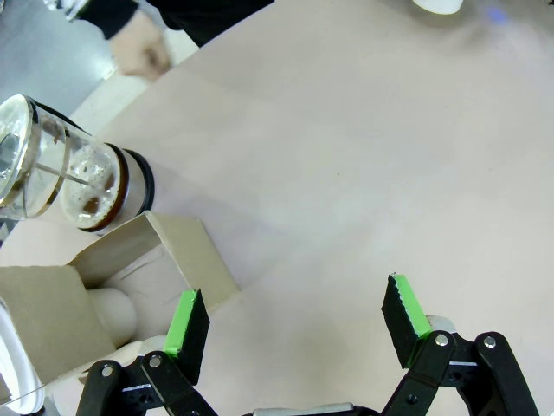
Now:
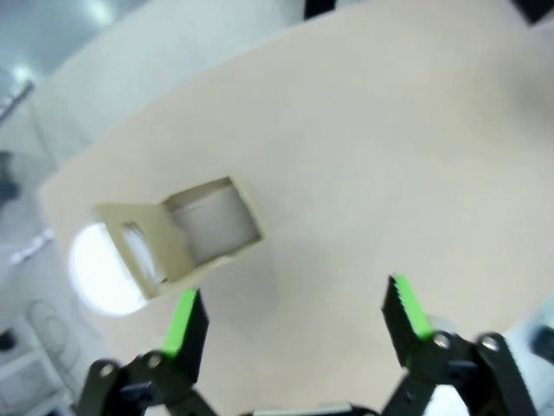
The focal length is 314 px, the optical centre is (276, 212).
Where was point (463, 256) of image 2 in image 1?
[528, 282]
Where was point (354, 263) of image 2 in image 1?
[369, 322]
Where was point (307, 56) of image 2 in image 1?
[264, 43]
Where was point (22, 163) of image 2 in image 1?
hidden
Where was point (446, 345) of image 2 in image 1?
on the gripper
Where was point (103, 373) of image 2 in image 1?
on the gripper
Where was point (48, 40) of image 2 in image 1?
[46, 103]
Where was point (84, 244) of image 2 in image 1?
hidden
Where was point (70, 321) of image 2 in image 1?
hidden
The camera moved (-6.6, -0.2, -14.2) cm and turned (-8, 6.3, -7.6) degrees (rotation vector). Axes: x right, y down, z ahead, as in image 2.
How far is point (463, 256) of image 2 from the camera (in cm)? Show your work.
In image 1: (528, 282)
Lens distortion: too large to triangulate
Estimated depth ≈ 42.0 cm
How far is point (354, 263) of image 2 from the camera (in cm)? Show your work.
In image 1: (369, 322)
Lens distortion: too large to triangulate
Estimated depth ≈ 42.8 cm
